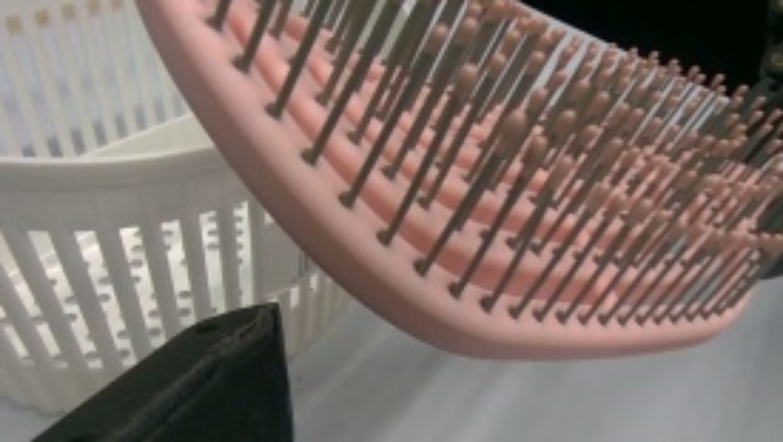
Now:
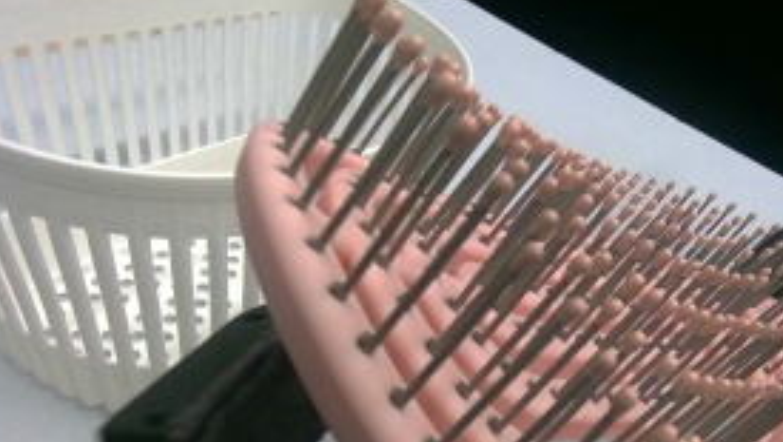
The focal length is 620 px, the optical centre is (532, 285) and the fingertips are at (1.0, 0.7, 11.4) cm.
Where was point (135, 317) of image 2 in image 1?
[116, 317]
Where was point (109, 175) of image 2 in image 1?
[65, 168]
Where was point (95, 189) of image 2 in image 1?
[52, 186]
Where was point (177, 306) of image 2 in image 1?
[159, 298]
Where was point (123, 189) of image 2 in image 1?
[83, 181]
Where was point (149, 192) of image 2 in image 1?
[112, 180]
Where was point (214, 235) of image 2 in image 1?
[187, 213]
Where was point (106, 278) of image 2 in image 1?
[79, 281]
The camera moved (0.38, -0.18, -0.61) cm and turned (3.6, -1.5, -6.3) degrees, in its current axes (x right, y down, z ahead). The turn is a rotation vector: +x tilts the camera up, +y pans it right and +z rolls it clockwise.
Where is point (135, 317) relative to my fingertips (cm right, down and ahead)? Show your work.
In image 1: (116, 317)
Lens distortion: small
With the camera's turn undone = (116, 317) rotated by (-3.6, 1.5, 6.3) degrees = (135, 311)
Parallax in y = 311 - 317 = -6 px, too small to triangulate
Depth by eye: about 17.8 cm
Right of the camera = (x - centre x) * depth / focal length = (135 - 532) * 17.8 / 620 = -11.4 cm
Down from the camera = (y - centre y) * depth / focal length = (317 - 285) * 17.8 / 620 = 0.9 cm
Offset = (right, down, depth) - fingertips = (-11.4, 0.9, 17.8) - (1.0, 0.7, 11.4) = (-12.4, 0.2, 6.4) cm
Between the fingers? no
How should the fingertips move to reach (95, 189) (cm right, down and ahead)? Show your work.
In image 1: (52, 186)
Lens distortion: small, but there's too little parallax to triangulate reliably
Depth by eye: about 12.8 cm
Right of the camera = (x - centre x) * depth / focal length = (95 - 532) * 12.8 / 620 = -9.0 cm
Down from the camera = (y - centre y) * depth / focal length = (189 - 285) * 12.8 / 620 = -2.0 cm
Offset = (right, down, depth) - fingertips = (-9.0, -2.0, 12.8) - (1.0, 0.7, 11.4) = (-10.0, -2.7, 1.4) cm
Between the fingers? no
